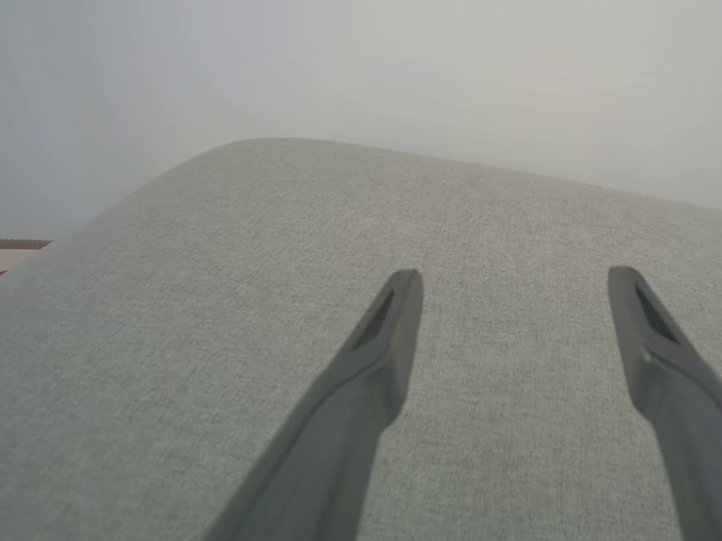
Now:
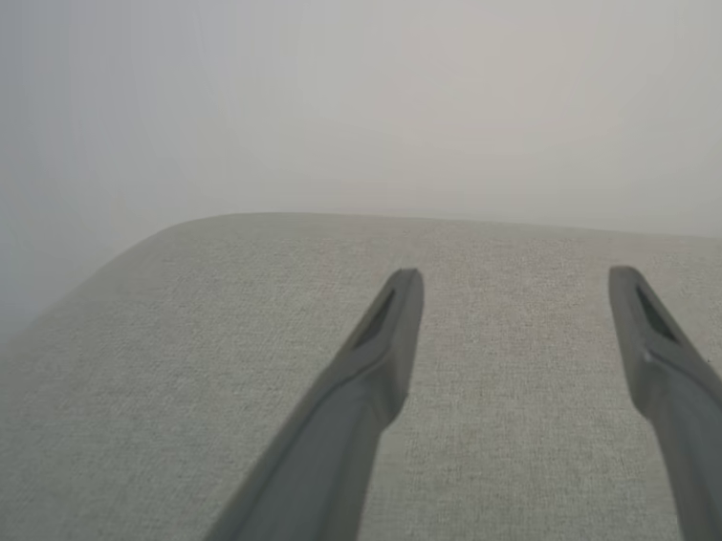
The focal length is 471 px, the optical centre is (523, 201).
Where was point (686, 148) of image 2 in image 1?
out of view
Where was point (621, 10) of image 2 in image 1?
out of view
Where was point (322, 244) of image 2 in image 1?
[377, 175]
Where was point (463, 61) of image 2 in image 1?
[530, 6]
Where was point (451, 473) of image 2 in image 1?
[505, 408]
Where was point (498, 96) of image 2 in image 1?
[561, 47]
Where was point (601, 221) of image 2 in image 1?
[649, 189]
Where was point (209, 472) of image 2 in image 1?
[269, 376]
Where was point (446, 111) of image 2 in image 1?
[505, 57]
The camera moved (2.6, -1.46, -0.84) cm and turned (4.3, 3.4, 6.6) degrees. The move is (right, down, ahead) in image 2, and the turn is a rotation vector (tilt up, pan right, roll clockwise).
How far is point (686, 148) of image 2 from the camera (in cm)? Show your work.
Match in image 1: out of view, so can't triangulate
Depth by eye ≈ 69.1 cm
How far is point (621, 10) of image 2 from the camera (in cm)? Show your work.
Match in image 1: out of view, so can't triangulate
Depth by eye ≈ 60.3 cm
